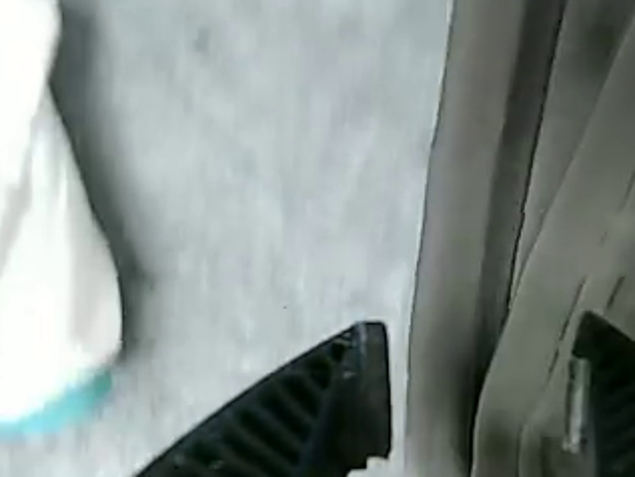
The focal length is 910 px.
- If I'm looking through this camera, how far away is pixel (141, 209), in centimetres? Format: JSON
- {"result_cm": 16.7}
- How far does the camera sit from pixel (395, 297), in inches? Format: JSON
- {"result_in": 6.8}
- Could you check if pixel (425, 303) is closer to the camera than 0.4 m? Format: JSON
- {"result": true}
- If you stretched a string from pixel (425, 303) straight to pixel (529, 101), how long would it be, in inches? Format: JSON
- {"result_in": 1.7}
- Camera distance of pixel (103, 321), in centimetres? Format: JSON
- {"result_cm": 16.0}
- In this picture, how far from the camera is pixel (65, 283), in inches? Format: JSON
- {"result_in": 6.0}
